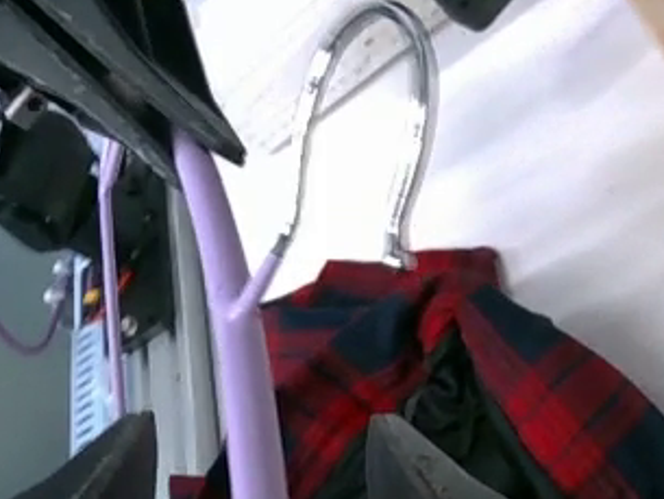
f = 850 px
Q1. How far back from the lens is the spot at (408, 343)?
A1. Approximately 16 in.

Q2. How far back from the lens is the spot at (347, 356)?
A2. Approximately 16 in.

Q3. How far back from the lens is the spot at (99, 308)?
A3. Approximately 27 in.

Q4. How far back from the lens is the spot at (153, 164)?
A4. Approximately 10 in.

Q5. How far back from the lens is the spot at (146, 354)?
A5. Approximately 25 in.

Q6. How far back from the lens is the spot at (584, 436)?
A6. Approximately 13 in.

